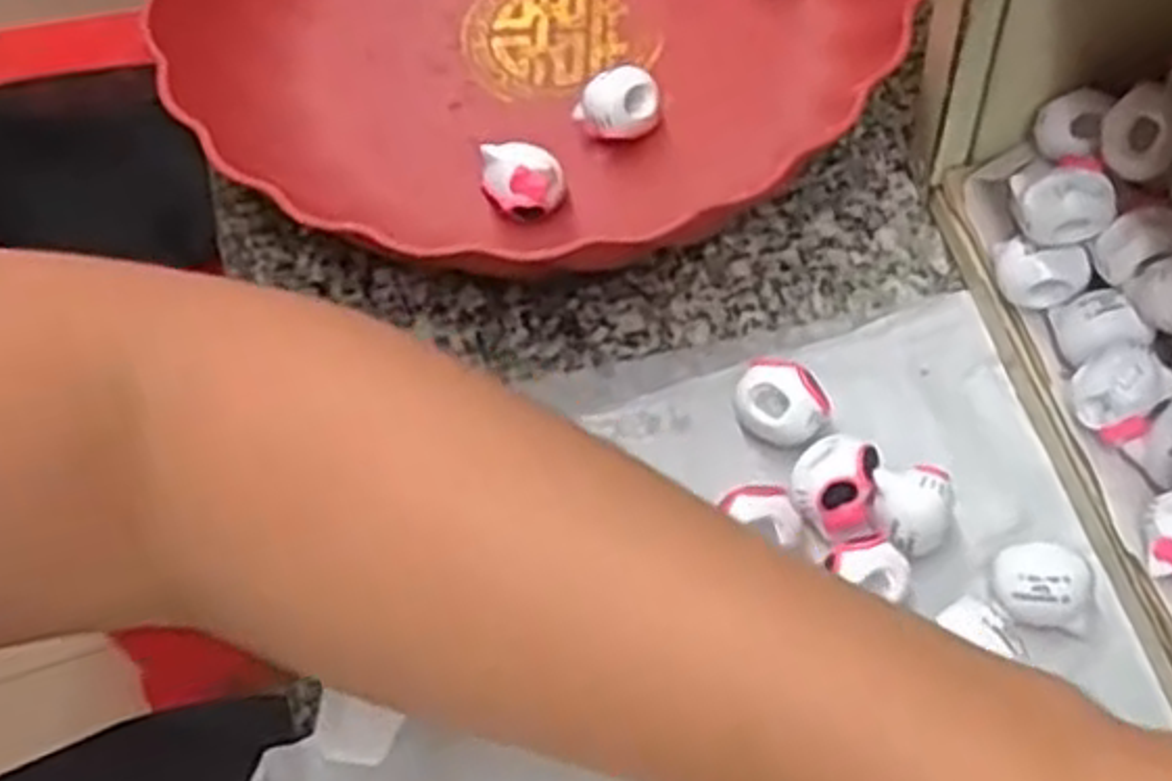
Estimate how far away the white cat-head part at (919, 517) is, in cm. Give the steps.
Endpoints: (914, 465), (915, 560)
Real span ≈ 2.5 cm
Span in pixels = √((915 - 914)² + (560 - 465)²) = 95 px
Focal length ≈ 1210 px
Distance from the camera = focal length × real span / span in pixels = 1210 × 2.5 / 95 = 31.8 cm
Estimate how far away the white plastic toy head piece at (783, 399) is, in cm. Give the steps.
Endpoints: (734, 407), (832, 407)
Real span ≈ 2.8 cm
Span in pixels = 832 - 734 = 98 px
Distance from the camera = focal length × real span / span in pixels = 1210 × 2.8 / 98 = 34.6 cm
